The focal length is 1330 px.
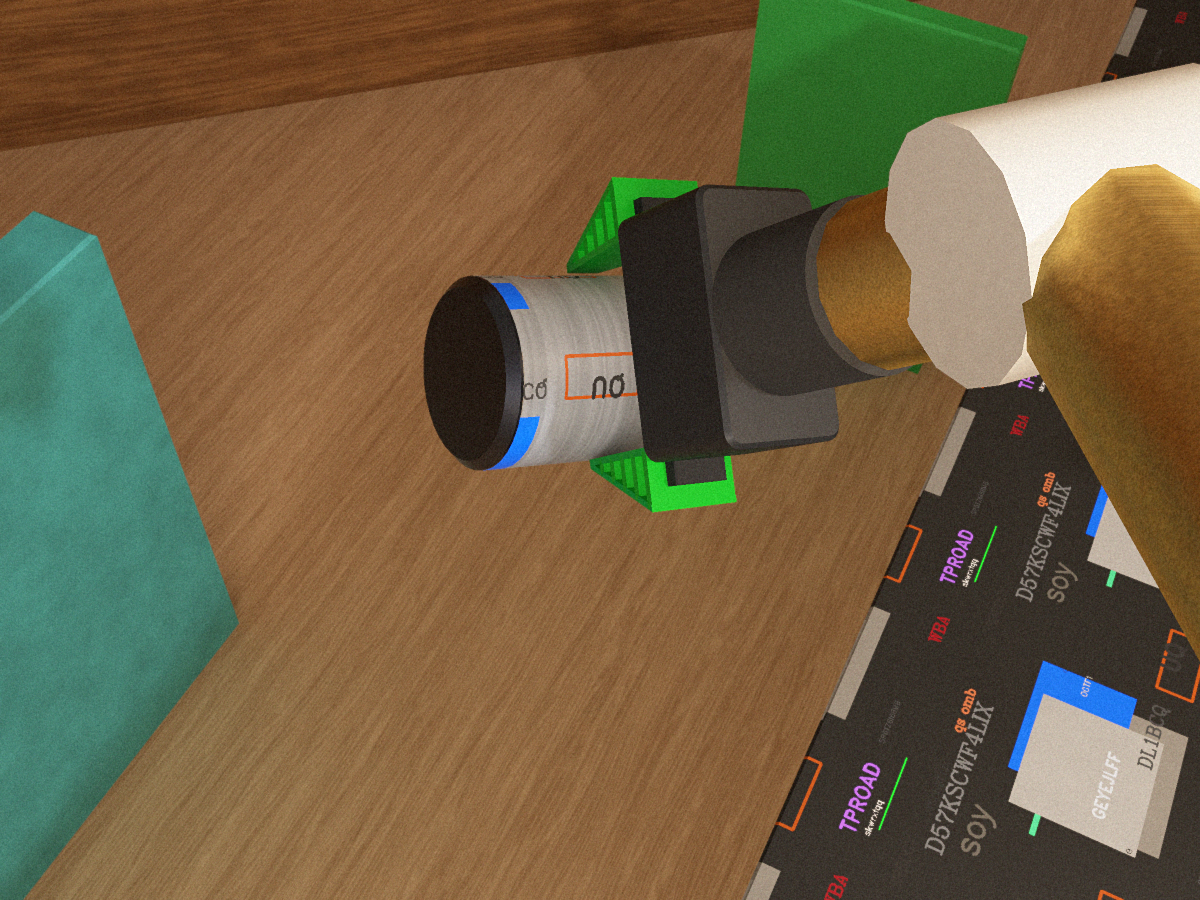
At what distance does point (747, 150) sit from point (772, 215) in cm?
159.6

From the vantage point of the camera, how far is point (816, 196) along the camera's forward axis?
1990 mm

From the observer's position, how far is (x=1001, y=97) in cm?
173.3

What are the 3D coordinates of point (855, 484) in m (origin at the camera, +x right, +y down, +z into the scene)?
(0.387, 0.052, 2.019)

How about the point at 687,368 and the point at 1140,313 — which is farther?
the point at 687,368

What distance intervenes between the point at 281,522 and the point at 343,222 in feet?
2.120

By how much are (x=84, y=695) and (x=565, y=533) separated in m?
0.698

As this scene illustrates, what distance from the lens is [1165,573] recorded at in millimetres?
237

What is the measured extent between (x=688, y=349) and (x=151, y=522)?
1.245 metres

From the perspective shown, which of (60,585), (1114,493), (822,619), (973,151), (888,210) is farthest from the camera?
(822,619)

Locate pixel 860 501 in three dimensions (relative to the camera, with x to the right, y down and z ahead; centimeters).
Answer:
(39.1, 7.7, 199.9)

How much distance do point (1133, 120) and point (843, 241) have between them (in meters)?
0.087

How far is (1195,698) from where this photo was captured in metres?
0.760

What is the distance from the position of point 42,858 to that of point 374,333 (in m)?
0.948

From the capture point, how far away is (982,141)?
30.8cm

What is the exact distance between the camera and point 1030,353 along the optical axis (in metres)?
0.309

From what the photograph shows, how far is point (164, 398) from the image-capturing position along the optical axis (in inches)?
82.39

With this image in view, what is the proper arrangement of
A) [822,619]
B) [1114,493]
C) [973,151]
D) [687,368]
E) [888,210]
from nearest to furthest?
[1114,493]
[973,151]
[888,210]
[687,368]
[822,619]

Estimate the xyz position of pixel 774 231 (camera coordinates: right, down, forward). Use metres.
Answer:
(0.054, -0.067, 0.410)

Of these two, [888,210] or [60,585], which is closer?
[888,210]

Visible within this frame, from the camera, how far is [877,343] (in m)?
0.379

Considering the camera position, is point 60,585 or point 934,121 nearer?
point 934,121

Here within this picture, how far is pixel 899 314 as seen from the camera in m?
0.364
